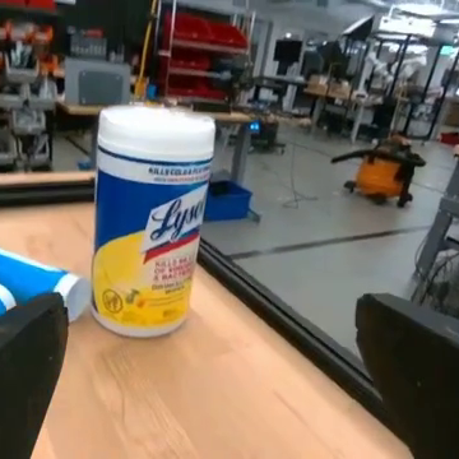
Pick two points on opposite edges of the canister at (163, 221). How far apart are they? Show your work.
Physical size ≈ 9.8 cm
Endpoints: (95, 218), (202, 224)
Apparent size = sqrt((202 - 95)^2 + (224 - 218)^2) = 107 px
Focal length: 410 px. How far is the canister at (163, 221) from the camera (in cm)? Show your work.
Distance from the camera = focal length * physical size / apparent size = 410 * 9.8 / 107 = 37.6 cm
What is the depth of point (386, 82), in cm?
510.4
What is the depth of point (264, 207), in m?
3.289
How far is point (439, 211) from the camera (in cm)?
235.5
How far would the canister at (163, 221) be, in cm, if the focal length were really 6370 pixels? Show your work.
Distance from the camera = focal length * physical size / apparent size = 6370 * 9.8 / 107 = 583.4 cm
